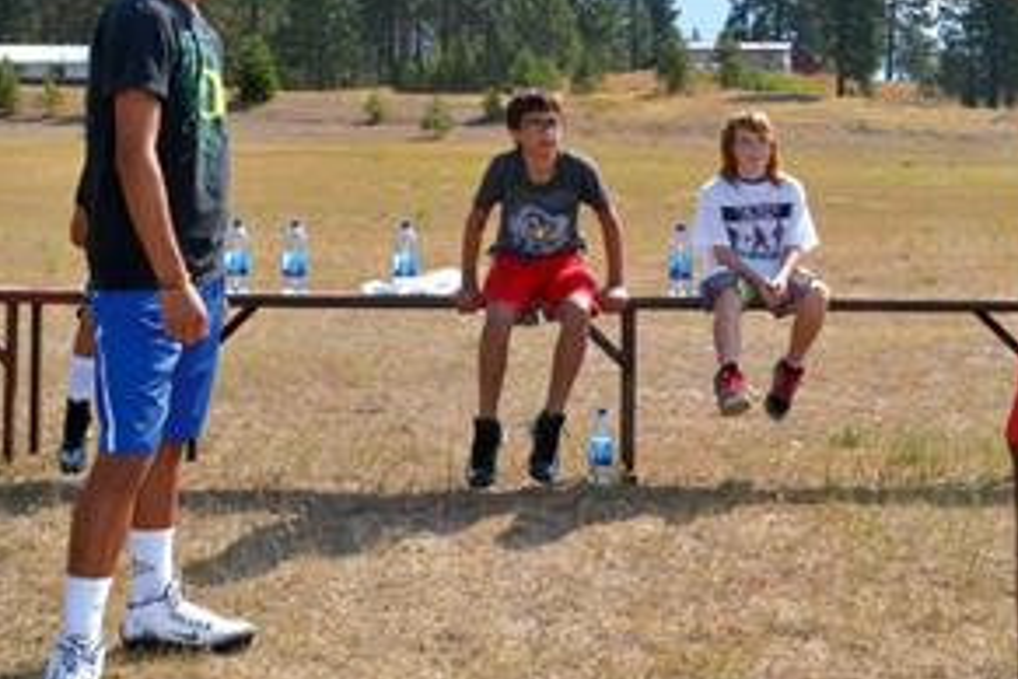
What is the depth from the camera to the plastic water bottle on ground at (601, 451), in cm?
609.8
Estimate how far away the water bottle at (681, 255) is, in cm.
875.0
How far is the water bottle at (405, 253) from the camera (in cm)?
985.2
